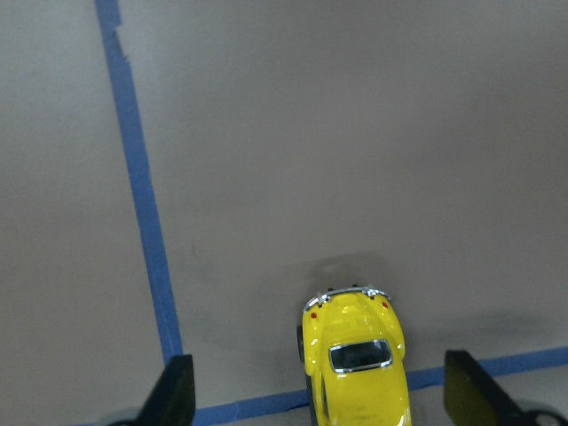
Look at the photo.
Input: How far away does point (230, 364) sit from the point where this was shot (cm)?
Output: Roughly 20.6 centimetres from the viewpoint.
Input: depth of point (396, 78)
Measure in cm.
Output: Maybe 19.6 centimetres.
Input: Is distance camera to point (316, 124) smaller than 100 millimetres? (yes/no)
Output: No.
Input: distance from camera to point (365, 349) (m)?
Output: Looks like 0.180 metres.
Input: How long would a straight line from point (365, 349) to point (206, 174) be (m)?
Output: About 0.107 metres apart.
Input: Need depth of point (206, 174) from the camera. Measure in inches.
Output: About 7.7 inches from the camera.
